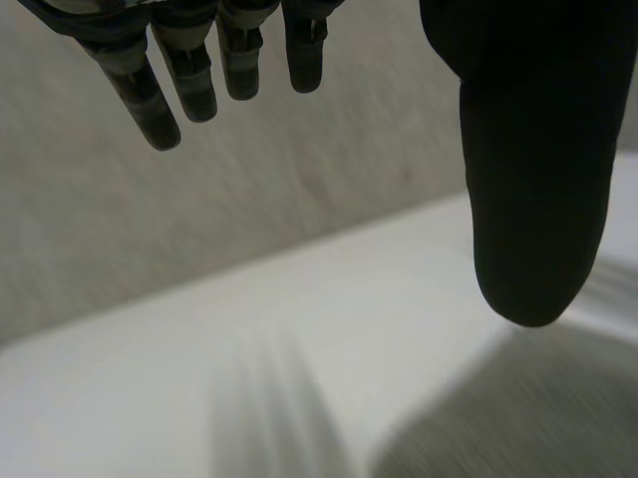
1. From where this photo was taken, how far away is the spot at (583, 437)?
About 24.6 cm from the camera.
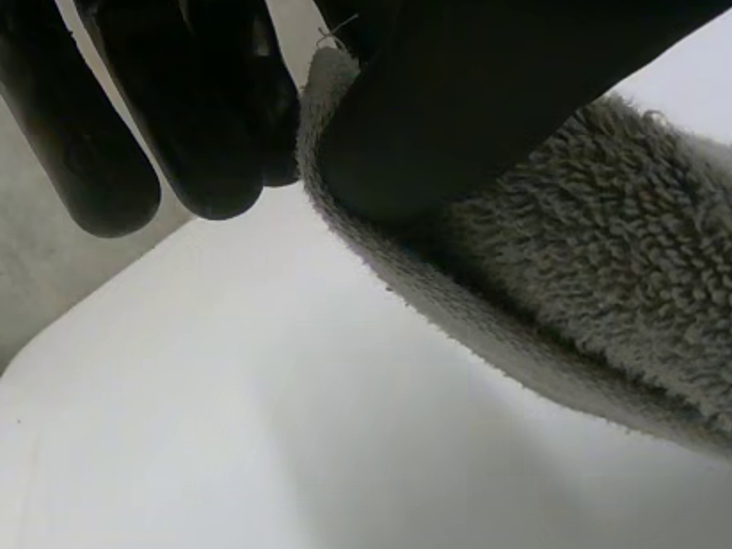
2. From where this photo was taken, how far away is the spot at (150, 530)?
About 35.6 cm from the camera.
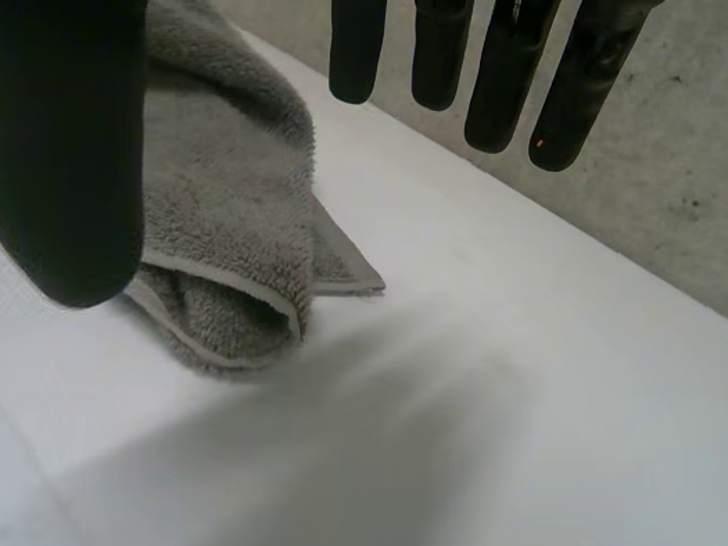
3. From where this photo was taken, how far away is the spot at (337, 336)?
About 24.7 cm from the camera.
